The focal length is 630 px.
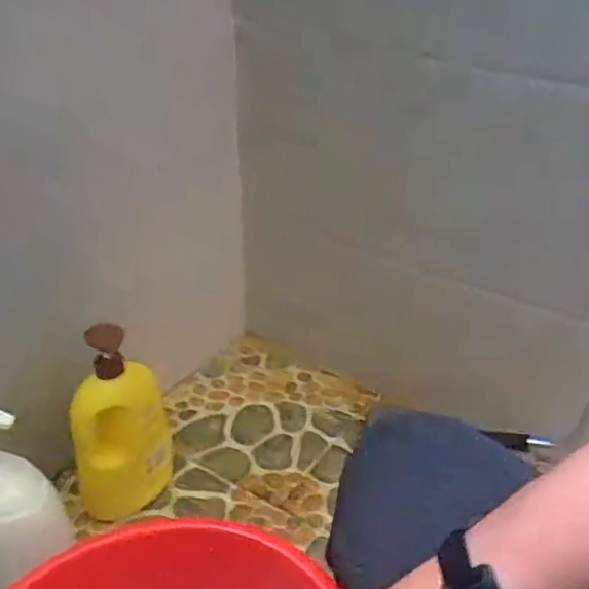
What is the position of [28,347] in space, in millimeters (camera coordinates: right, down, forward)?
(-447, 92, 1114)

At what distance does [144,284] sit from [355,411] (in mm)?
438

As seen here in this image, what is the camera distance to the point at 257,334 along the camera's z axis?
1.268 metres

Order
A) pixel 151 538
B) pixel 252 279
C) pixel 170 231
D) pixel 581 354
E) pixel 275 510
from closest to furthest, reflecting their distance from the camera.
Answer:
1. pixel 151 538
2. pixel 581 354
3. pixel 275 510
4. pixel 170 231
5. pixel 252 279

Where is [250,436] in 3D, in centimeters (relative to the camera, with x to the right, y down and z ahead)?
(-7.5, 24.5, 108.6)

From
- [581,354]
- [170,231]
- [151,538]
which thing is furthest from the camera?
[170,231]

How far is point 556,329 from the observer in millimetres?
834

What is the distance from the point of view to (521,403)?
0.909m

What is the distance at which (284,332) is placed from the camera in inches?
50.12

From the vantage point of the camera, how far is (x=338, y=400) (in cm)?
115.6

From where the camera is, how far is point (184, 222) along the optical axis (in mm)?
1036

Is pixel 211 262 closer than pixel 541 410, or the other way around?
pixel 541 410

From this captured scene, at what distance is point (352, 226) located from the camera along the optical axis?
42.01 inches

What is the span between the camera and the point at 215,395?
1173 mm

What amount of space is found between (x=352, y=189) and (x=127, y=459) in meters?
0.510

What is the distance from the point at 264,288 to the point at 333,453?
34.0cm

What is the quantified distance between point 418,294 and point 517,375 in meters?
0.307

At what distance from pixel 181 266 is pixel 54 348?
0.259 meters

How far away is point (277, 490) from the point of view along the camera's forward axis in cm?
96.6

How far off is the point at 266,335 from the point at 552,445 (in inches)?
23.41

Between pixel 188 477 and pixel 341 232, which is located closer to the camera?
pixel 188 477

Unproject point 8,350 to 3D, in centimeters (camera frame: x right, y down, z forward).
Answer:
(-47.3, 9.4, 110.3)

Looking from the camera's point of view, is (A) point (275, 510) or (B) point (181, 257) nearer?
(A) point (275, 510)
